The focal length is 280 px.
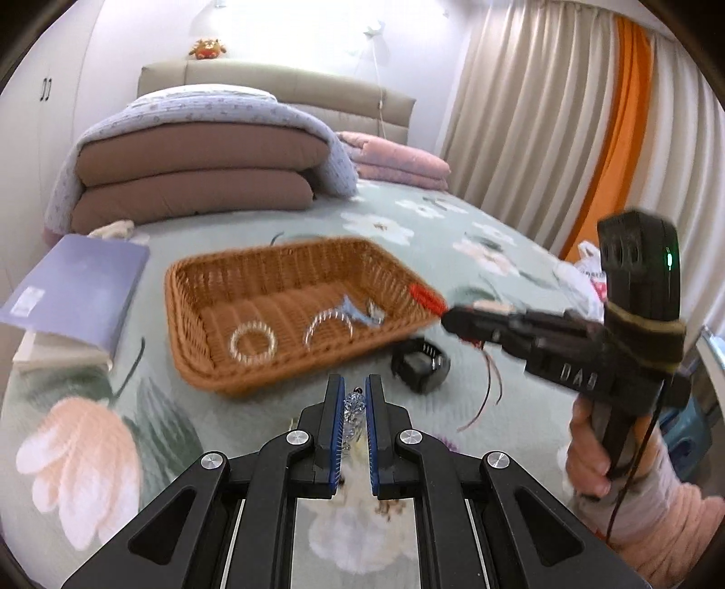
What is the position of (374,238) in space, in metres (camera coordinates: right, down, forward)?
(0.040, -0.159, 0.612)

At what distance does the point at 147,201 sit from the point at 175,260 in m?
0.21

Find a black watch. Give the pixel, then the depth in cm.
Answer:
(419, 363), 27.9 cm

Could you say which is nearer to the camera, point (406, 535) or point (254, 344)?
point (406, 535)

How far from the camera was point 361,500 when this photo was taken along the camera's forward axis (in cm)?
18.2

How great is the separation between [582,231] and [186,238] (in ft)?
6.18

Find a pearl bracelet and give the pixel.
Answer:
(253,343)

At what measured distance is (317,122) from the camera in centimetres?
58.8

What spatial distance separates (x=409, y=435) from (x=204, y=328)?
265mm

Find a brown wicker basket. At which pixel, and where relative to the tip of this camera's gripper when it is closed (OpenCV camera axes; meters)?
(272, 277), offset (-0.109, -0.077, 0.218)

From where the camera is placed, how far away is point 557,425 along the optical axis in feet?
0.90

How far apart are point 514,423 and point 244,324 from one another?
32.7 cm

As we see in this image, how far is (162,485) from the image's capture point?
0.472 ft

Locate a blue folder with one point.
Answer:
[77,286]

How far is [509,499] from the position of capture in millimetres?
48

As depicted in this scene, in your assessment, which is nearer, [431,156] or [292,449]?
[292,449]

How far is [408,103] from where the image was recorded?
1.64m

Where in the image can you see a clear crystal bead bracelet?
(352, 410)

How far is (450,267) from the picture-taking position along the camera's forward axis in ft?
1.89

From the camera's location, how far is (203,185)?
0.50 metres

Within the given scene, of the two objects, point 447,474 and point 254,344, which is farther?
point 254,344

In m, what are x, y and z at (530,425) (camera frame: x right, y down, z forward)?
(0.209, 0.139, 0.270)
